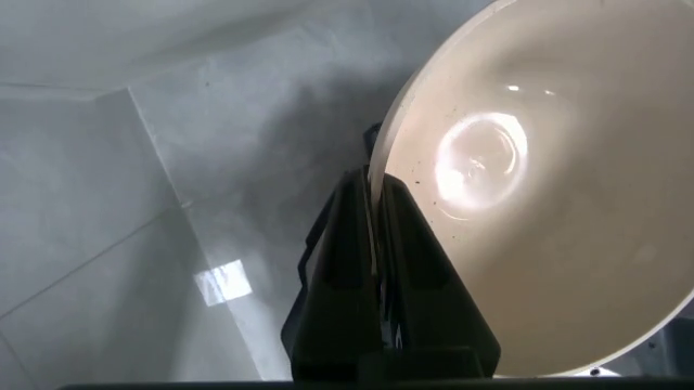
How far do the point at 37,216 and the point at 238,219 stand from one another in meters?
0.361

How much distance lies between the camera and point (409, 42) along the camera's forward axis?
60.0 centimetres

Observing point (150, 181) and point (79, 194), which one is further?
point (150, 181)

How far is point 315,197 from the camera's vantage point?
70.9cm

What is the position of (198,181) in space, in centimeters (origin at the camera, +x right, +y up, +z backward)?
(-28.2, 3.4, -68.1)

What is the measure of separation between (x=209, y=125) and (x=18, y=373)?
1.429 ft

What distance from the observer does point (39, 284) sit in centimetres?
36.2

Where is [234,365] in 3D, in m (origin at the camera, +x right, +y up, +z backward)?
(-0.234, -0.355, -0.745)

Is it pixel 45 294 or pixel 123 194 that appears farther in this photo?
pixel 123 194

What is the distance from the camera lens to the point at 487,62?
0.139 metres

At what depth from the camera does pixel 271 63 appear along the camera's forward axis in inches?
23.72

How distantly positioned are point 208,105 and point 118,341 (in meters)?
0.393

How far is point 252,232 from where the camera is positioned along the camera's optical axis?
735mm

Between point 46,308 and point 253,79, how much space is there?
1.422 feet

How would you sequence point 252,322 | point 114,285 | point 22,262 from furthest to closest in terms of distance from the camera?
point 252,322, point 114,285, point 22,262

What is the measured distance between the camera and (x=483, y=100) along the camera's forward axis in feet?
0.504

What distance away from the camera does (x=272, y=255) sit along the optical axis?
756 millimetres

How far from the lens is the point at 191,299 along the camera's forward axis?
652 mm

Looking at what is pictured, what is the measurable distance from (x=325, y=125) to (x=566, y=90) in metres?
0.527

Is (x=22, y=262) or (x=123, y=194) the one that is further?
(x=123, y=194)

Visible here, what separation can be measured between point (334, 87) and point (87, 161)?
394 millimetres

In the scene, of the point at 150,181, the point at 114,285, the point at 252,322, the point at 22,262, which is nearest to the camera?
the point at 22,262

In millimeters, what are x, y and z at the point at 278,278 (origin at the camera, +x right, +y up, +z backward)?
(-147, -177, -780)
